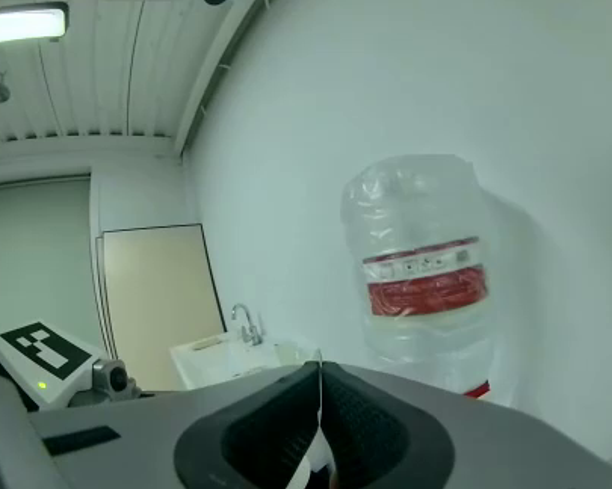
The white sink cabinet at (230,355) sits 3.7 ft from the camera.
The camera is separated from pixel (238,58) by 4.3 ft.
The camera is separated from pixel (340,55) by 2.2 ft.
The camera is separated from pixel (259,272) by 4.0 ft.
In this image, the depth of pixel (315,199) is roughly 2.7 ft.
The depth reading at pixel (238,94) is 4.3 ft.
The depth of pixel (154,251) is 5.8 ft.
